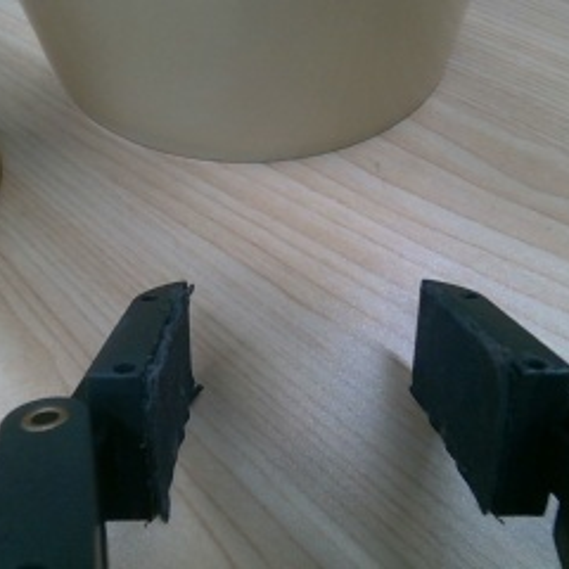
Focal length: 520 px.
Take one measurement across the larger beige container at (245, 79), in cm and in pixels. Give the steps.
Real span ≈ 10.9 cm
Edges: (62, 80), (437, 80)
Span in the image = 437 − 62 = 375 px
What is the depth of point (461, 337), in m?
0.077
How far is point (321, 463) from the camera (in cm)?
10.1
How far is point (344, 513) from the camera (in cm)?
9.6
